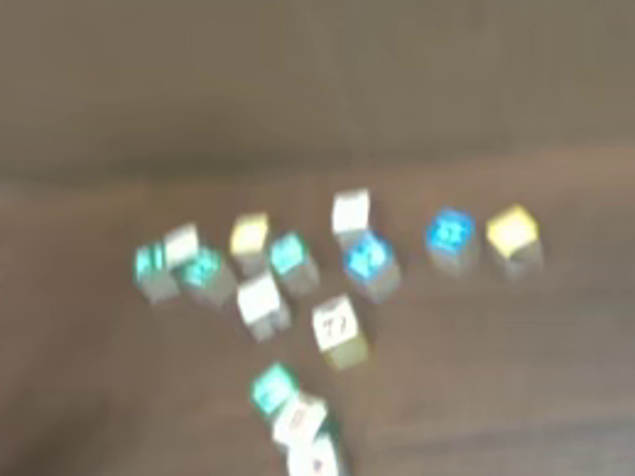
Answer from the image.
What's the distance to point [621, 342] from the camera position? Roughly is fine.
It's about 52 centimeters away.

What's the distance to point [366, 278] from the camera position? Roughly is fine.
It's about 61 centimeters away.

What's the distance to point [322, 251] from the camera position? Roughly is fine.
It's about 69 centimeters away.

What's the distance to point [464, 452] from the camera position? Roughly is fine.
It's about 52 centimeters away.

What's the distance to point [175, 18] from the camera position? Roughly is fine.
It's about 69 centimeters away.

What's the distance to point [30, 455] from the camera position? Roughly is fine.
It's about 66 centimeters away.

